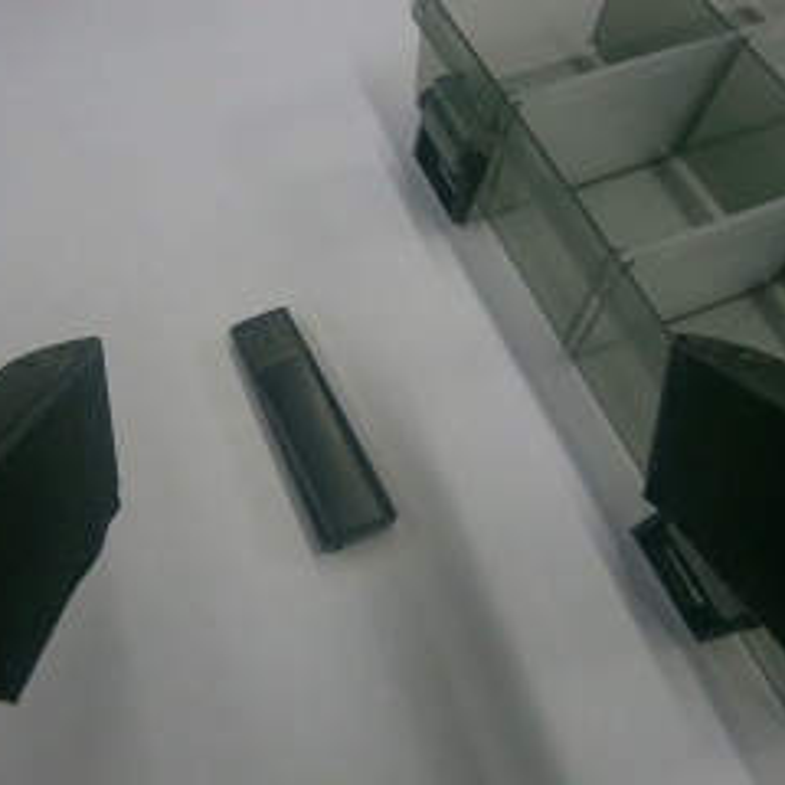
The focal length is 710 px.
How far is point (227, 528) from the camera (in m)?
0.162
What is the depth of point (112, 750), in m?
0.142
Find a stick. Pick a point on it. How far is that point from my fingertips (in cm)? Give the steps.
Where the fingertips would meet: at (388, 433), depth ≈ 11.2 cm
Stick: at (312, 430), depth ≈ 16.3 cm
Forward = object depth - fingertip depth = 16.3 - 11.2 = 5.1 cm
Right of the fingertips ≈ -1.3 cm
Down from the fingertips ≈ 0.2 cm
Straight-line distance = √(forward² + right² + down²) = √(5.1² + (-1.3)² + 0.2²) = 5.3 cm
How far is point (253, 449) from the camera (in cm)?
17.0
